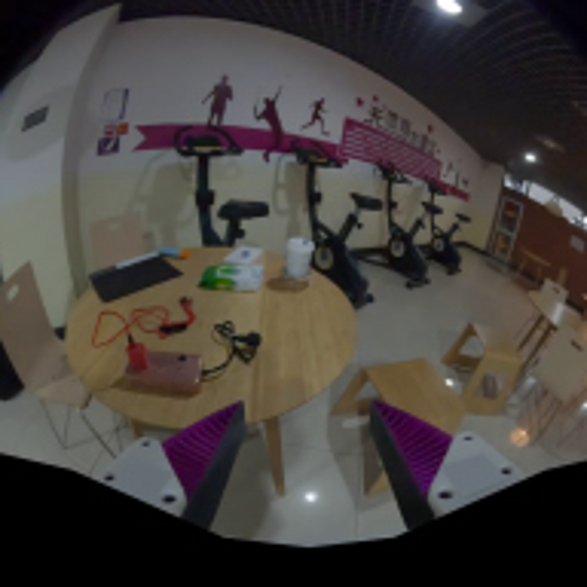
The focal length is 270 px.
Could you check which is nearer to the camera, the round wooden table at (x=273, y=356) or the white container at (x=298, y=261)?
The round wooden table
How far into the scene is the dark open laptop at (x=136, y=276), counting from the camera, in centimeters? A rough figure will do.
82 cm
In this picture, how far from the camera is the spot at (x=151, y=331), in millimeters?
597 mm
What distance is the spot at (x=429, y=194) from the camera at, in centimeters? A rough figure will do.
416 cm
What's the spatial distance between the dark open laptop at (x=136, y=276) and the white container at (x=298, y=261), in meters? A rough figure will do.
0.57 m
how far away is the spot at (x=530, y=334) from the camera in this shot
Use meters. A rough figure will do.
1.55 m
